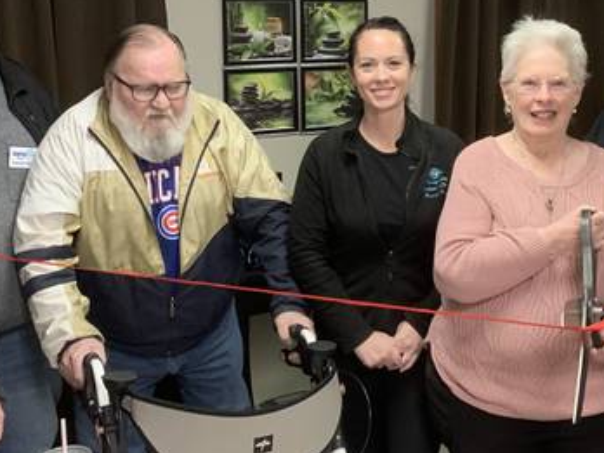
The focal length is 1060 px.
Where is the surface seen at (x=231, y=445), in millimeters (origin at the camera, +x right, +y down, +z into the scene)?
(-137, 428, 2087)

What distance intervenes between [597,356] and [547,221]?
0.98 feet

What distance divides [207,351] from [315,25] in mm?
2072

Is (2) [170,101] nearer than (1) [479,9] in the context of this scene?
Yes

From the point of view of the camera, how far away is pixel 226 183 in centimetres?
259

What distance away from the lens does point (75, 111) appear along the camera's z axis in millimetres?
2508

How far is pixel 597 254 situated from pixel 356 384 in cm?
71

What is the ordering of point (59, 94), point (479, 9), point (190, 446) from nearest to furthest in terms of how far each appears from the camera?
point (190, 446) < point (59, 94) < point (479, 9)

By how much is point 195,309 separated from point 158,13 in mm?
1634

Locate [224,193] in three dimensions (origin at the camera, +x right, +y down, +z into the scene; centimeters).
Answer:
(-19, -8, 257)

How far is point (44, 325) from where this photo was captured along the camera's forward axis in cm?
237

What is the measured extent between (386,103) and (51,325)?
91cm

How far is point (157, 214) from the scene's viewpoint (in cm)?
250

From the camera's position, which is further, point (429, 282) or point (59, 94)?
point (59, 94)

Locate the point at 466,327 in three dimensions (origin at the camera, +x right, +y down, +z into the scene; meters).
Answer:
(0.35, 0.21, 2.24)

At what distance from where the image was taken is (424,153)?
251 cm

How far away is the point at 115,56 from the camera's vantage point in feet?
8.05

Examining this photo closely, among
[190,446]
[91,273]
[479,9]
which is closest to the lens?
[190,446]

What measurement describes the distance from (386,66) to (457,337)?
2.15 feet

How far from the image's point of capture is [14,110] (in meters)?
2.69

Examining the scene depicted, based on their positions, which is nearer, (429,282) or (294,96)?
(429,282)

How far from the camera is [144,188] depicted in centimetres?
248

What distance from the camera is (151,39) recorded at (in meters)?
2.45
